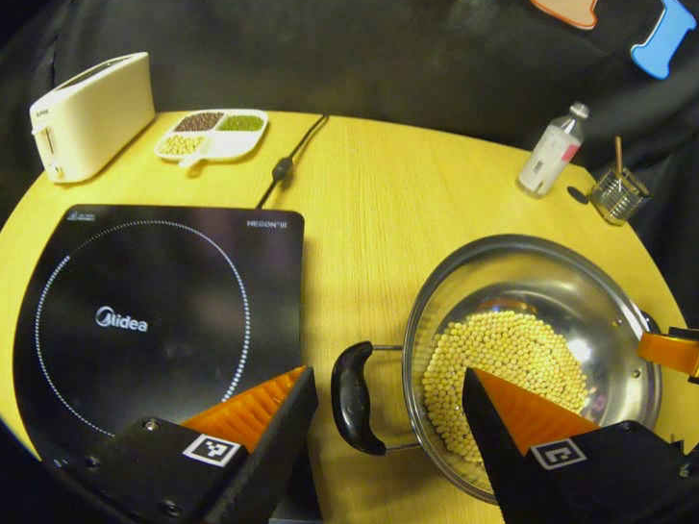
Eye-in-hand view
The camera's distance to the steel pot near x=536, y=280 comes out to 25.4 cm.
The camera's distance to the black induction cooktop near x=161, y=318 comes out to 18.6 cm.
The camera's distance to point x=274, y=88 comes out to 44.4 cm.
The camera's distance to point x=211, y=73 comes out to 40.9 cm.
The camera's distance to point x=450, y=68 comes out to 38.3 cm.
